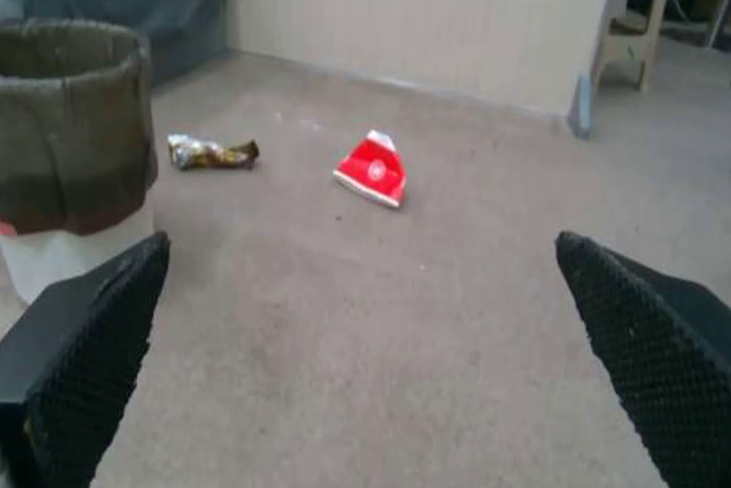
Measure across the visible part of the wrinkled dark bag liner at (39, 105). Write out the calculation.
Physical span ≈ 28.0 cm
Edge pixels: (33, 20), (48, 229)
Apparent span = √((48 − 33)² + (229 − 20)²) = 210 px
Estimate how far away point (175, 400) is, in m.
0.51
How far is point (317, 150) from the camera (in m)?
1.05
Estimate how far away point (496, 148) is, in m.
1.14
